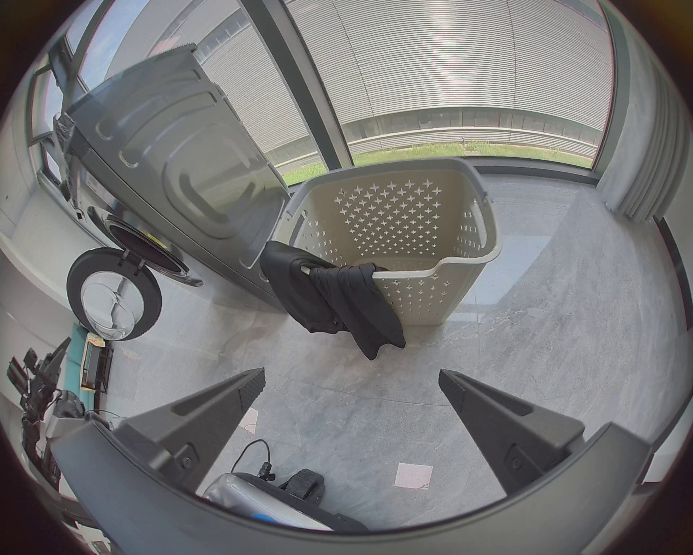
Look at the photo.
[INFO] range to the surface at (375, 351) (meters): 0.483
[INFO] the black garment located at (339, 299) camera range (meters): 0.310
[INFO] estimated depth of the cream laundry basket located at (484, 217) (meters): 0.250
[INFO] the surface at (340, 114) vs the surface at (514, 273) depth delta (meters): 0.208
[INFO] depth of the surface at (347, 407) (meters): 0.462
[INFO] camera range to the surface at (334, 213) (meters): 0.493
